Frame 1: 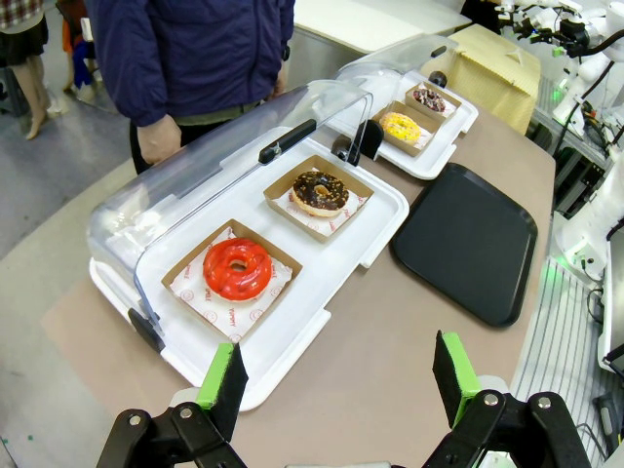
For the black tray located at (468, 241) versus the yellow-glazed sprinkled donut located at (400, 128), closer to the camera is the black tray.
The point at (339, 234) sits 57.1 cm from the camera.
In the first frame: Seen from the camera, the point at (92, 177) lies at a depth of 172.9 cm.
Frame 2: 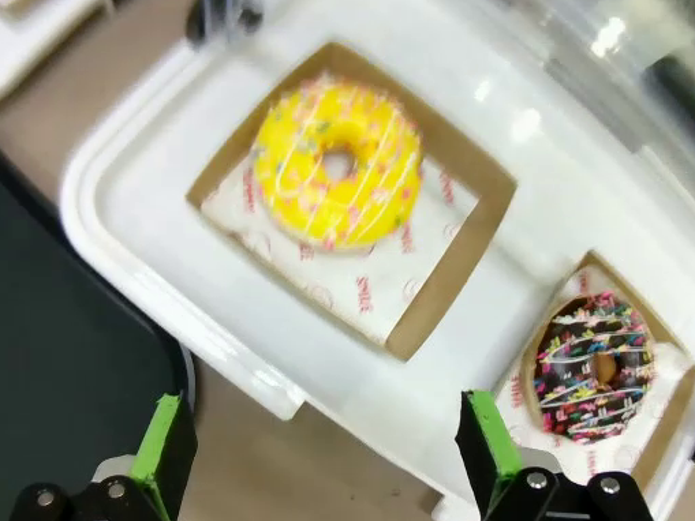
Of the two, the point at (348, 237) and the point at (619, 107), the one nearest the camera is the point at (348, 237).
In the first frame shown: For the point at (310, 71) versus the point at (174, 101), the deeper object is the point at (310, 71).
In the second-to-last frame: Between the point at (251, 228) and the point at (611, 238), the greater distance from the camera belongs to the point at (611, 238).
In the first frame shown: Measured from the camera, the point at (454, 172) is 73.8 cm away.
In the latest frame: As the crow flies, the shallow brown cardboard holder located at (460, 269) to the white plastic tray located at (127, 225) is 18.9 cm.
